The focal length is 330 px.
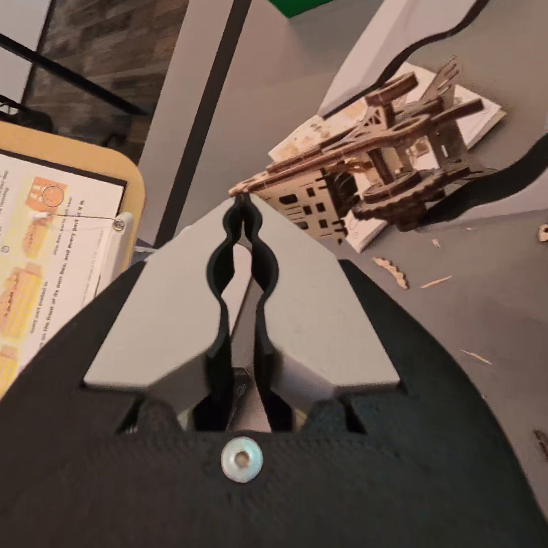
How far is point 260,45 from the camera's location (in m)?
0.459

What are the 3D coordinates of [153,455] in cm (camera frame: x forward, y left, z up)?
(5.2, 1.9, -2.7)

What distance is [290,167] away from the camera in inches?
5.12

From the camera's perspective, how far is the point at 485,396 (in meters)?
0.292

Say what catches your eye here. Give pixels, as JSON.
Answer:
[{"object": "model", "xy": [361, 180]}]

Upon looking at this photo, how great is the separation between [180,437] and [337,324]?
0.135ft

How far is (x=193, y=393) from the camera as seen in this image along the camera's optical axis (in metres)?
0.073

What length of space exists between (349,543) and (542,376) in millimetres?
295

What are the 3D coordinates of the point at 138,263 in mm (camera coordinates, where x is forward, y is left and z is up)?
(91, 39, 4)

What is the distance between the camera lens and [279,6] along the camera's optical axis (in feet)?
1.340

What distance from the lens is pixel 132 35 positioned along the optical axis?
2.071m

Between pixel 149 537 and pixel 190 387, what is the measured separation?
0.028m

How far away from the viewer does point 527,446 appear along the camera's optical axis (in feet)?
0.910

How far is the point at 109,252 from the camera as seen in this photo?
30.8 cm
